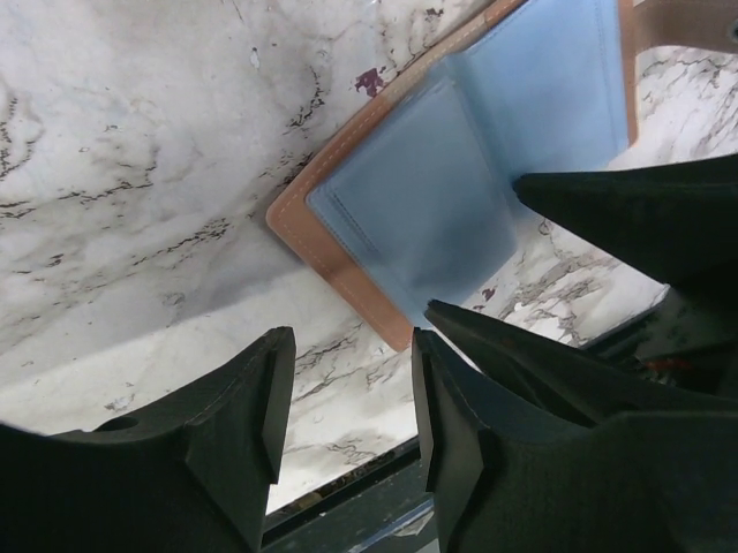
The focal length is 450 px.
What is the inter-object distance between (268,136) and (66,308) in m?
0.08

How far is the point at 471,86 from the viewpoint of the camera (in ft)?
0.52

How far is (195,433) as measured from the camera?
0.07m

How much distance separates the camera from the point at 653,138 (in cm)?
25.6

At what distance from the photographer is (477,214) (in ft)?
0.62

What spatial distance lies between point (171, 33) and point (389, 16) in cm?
6.7

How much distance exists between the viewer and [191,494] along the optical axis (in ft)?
0.23

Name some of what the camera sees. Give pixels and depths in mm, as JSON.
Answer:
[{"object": "holder", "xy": [450, 184], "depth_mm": 173}]

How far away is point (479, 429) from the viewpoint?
0.227 feet

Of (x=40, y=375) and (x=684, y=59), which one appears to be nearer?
(x=40, y=375)

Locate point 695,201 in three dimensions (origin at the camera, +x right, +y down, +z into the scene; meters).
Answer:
(0.107, -0.027, 0.147)

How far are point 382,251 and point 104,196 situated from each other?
0.09 metres

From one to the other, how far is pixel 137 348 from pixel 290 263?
2.36 inches

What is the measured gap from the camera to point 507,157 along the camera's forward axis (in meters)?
0.18

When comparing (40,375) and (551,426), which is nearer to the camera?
(551,426)

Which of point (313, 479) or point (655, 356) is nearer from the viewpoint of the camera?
point (655, 356)

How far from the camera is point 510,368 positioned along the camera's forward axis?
152mm

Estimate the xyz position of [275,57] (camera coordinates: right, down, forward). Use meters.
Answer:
(-0.028, -0.066, 0.131)
